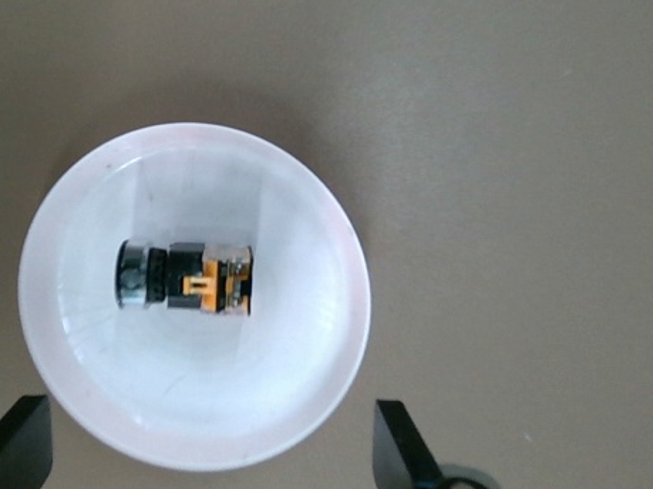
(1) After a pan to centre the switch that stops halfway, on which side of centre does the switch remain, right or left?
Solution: left
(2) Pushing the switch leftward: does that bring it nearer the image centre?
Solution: no
